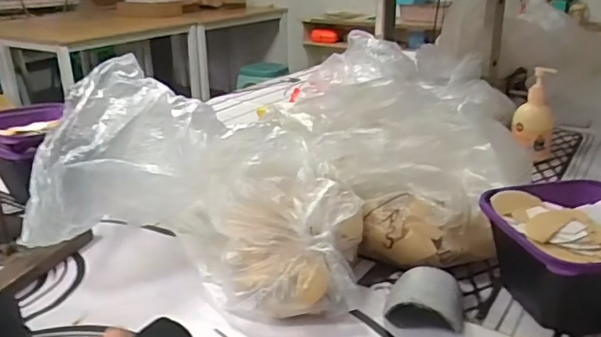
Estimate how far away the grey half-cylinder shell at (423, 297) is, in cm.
61.6
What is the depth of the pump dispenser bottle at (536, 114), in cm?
101.9
